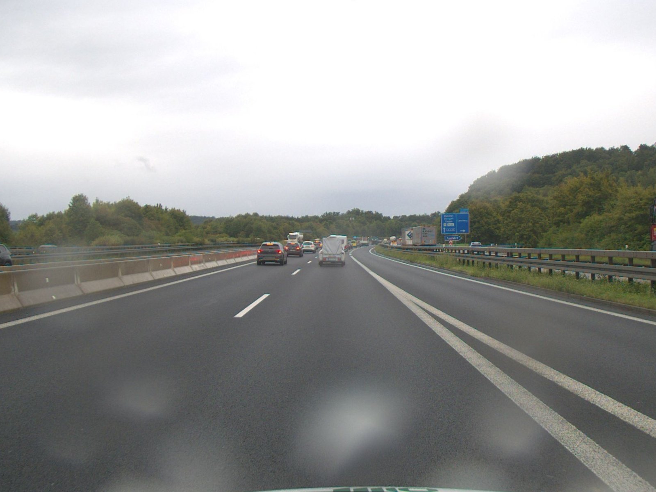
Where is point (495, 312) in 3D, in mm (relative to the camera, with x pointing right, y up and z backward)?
(3854, -1457, -15174)

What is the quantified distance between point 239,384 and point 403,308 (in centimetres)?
891

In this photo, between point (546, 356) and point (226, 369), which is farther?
point (546, 356)

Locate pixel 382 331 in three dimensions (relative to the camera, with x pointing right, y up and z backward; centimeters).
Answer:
(96, -142, -1161)

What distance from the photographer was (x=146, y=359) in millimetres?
8606

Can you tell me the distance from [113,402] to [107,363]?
212 centimetres

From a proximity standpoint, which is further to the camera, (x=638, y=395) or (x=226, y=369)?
(x=226, y=369)

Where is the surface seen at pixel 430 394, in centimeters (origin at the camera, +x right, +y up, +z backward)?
(107, -148, -686)

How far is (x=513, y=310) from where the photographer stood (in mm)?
15268

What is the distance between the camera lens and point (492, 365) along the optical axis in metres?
8.36

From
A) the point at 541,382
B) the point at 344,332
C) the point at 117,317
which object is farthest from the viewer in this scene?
the point at 117,317

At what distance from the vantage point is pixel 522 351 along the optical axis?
31.3 feet

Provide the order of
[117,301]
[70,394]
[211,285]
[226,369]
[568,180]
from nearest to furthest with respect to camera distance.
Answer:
[70,394] < [226,369] < [117,301] < [211,285] < [568,180]

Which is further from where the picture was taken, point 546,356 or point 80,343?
point 80,343

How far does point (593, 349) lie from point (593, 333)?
7.38 ft

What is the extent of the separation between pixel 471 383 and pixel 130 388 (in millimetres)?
3676

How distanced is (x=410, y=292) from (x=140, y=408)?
15.0m

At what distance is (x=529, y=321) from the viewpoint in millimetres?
12977

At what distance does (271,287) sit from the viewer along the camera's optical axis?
2270 centimetres

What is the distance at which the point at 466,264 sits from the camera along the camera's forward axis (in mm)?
39989

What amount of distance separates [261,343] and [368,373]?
278 centimetres

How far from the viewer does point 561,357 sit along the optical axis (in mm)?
8984

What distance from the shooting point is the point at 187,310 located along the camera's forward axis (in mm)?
14826
